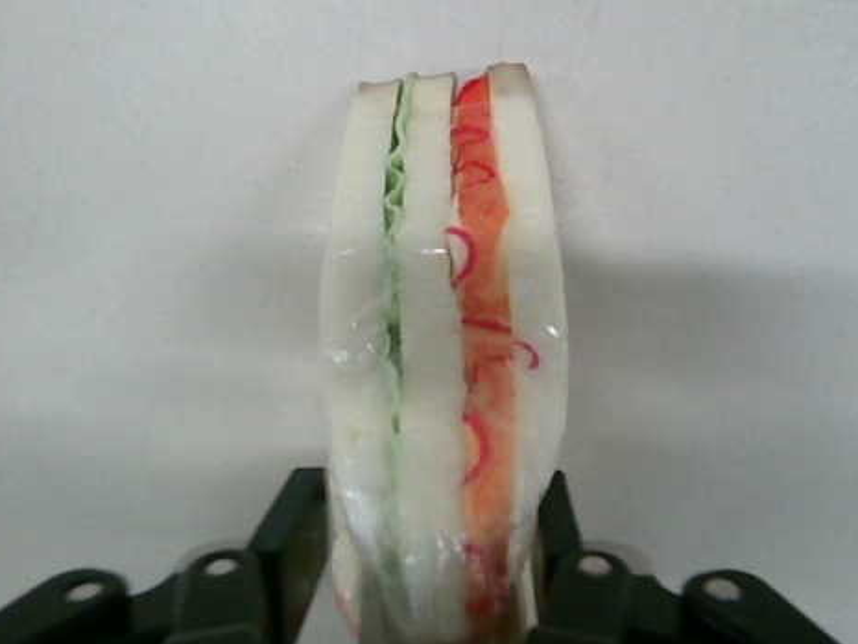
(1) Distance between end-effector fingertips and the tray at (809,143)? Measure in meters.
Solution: That's about 0.143 meters.
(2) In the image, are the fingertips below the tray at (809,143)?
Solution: Yes.
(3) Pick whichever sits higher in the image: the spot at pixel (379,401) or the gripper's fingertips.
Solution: The spot at pixel (379,401) is higher in the image.
